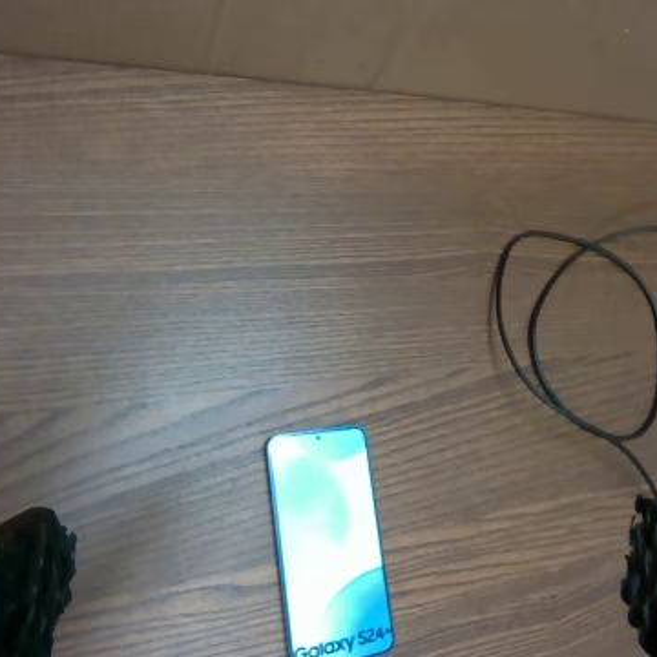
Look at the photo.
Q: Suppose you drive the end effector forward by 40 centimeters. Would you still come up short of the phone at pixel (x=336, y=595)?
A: no
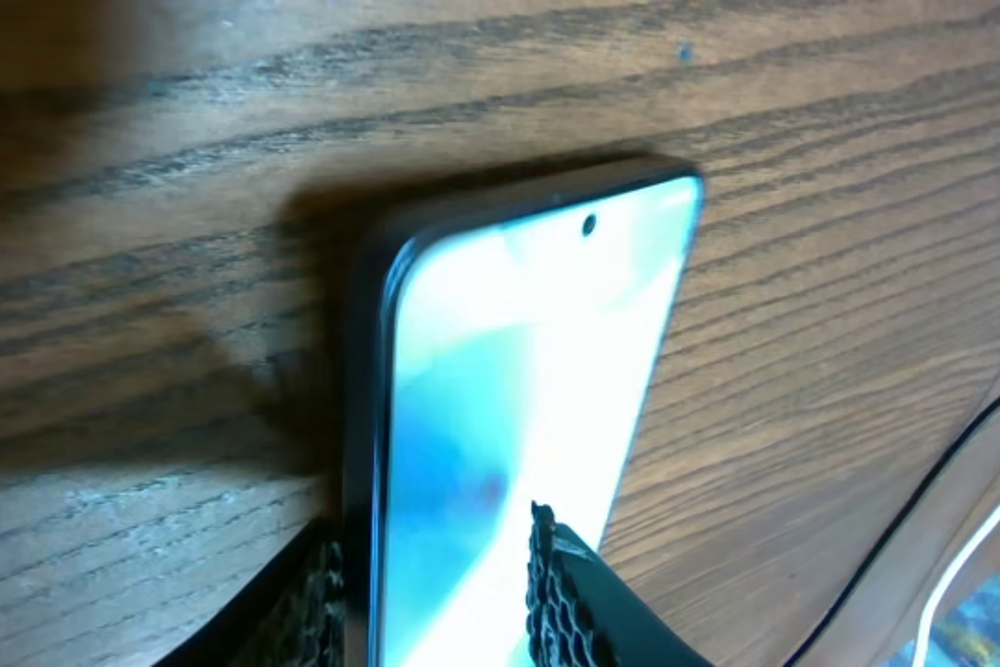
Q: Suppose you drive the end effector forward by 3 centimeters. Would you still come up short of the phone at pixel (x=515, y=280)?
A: no
